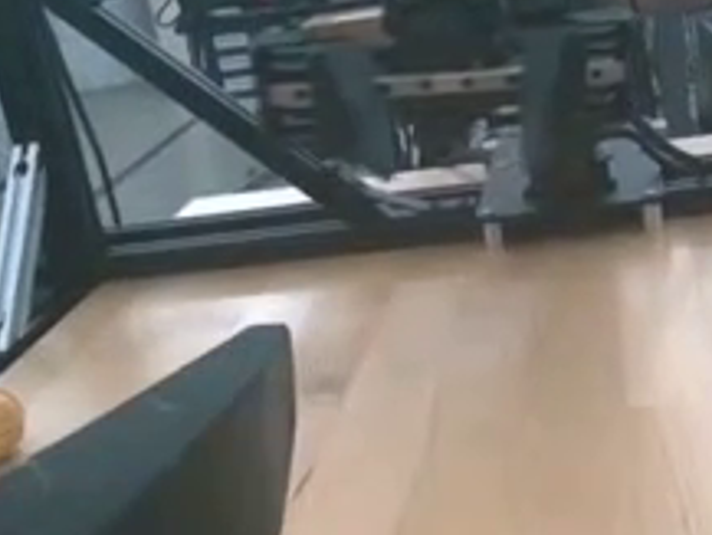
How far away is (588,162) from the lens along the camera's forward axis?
69.2 cm

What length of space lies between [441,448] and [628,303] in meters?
0.161

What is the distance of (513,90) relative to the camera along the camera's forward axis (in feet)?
1.759

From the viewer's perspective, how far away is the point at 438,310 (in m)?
0.633

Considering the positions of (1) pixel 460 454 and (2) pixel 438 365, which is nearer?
(1) pixel 460 454

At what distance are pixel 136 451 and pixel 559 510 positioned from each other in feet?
1.212

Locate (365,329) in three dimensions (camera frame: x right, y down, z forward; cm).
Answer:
(0.7, 3.6, 63.0)

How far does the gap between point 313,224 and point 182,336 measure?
0.467 feet

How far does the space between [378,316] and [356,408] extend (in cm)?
10.8

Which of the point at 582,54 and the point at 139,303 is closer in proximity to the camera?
the point at 582,54

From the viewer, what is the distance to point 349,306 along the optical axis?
66.7 cm

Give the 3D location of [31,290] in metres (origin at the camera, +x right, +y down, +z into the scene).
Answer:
(-0.216, 0.015, 0.753)

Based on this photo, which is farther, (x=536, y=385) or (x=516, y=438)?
(x=536, y=385)

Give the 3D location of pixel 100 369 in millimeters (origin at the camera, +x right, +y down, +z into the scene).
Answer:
(-148, 59, 655)

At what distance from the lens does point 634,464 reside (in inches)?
17.40

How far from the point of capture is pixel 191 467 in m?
0.080

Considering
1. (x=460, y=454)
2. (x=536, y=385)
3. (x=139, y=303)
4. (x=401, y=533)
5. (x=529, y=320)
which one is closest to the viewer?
(x=401, y=533)

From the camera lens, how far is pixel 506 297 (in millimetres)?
633

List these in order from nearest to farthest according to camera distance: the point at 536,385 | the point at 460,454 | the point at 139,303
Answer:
the point at 460,454 < the point at 536,385 < the point at 139,303

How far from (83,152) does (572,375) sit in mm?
418

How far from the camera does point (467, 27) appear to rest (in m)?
0.528

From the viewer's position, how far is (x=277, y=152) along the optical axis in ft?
2.440

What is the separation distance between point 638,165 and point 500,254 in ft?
0.390
